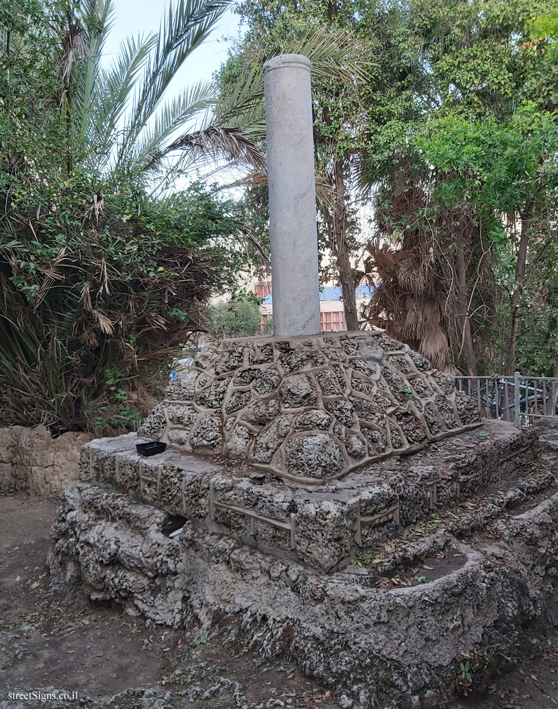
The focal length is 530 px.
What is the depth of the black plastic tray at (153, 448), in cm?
388.9
